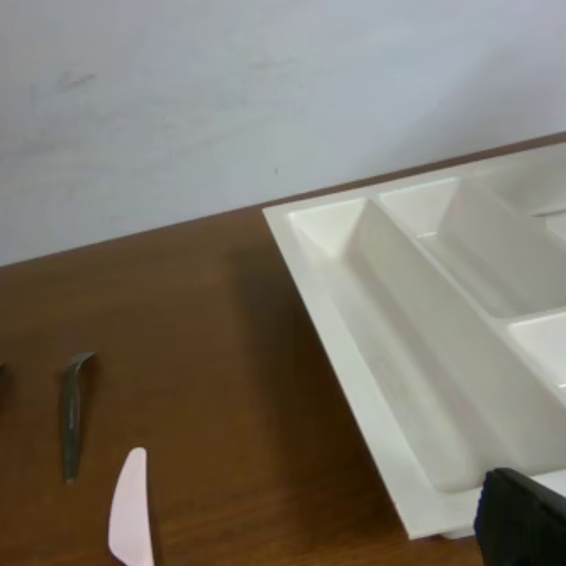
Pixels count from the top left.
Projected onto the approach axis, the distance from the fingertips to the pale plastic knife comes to 13.9 centimetres.
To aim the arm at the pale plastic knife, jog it 5.0 centimetres left and 16.1 centimetres down.
